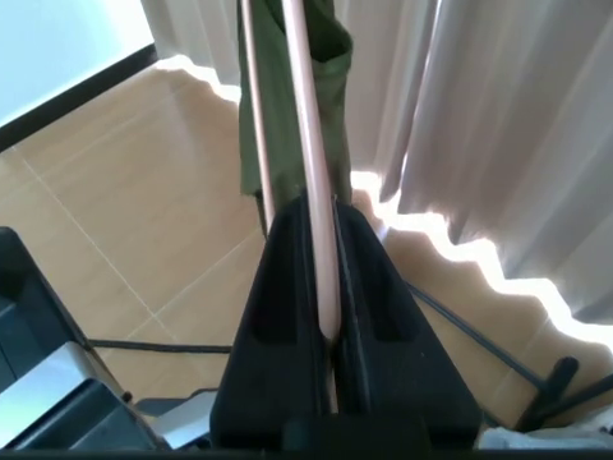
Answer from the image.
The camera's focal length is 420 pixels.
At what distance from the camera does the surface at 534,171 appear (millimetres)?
905 millimetres
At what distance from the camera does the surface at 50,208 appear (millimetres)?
1454 millimetres
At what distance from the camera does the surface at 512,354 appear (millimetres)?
1038 millimetres
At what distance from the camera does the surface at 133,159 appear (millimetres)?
1538 millimetres
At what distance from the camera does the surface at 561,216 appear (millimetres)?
927 millimetres
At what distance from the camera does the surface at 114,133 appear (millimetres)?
1619 millimetres
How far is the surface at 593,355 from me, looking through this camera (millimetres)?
1020 millimetres
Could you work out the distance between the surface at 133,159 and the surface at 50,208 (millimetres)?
343 millimetres
